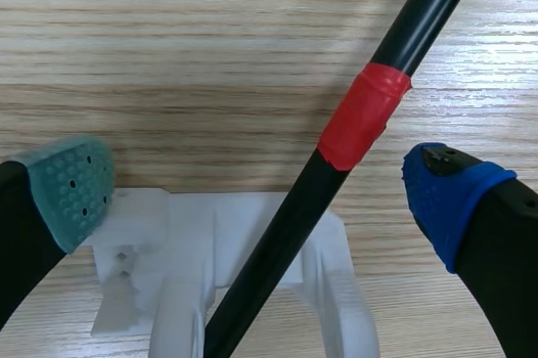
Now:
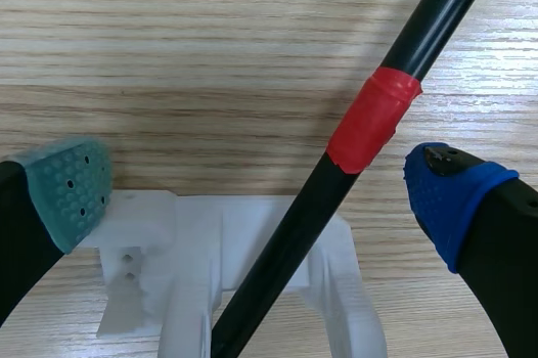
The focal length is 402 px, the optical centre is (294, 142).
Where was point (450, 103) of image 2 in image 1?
[443, 98]
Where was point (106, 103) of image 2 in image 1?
[97, 101]
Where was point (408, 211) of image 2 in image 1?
[403, 207]
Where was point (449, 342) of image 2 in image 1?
[445, 336]
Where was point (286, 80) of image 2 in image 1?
[278, 76]
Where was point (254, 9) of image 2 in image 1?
[244, 5]
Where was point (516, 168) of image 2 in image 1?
[510, 163]
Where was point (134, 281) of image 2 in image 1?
[128, 279]
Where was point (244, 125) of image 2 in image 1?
[237, 122]
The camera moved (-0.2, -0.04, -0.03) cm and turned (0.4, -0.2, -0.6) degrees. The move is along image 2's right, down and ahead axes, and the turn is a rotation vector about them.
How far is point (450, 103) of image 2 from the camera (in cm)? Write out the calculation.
Same point in image 1: (443, 98)
Lens distortion: small
Without the rotation = (443, 98) rotated by (-0.4, 0.2, 0.6) degrees = (445, 102)
Parallax in x = 445 - 450 = -5 px, too small to triangulate
Depth ≈ 14.5 cm
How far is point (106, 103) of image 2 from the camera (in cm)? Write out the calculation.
Same point in image 1: (97, 101)
Lens distortion: small
Without the rotation = (97, 101) rotated by (-0.4, 0.2, 0.6) degrees = (99, 102)
Parallax in x = 99 - 106 = -7 px, too small to triangulate
Depth ≈ 12.6 cm
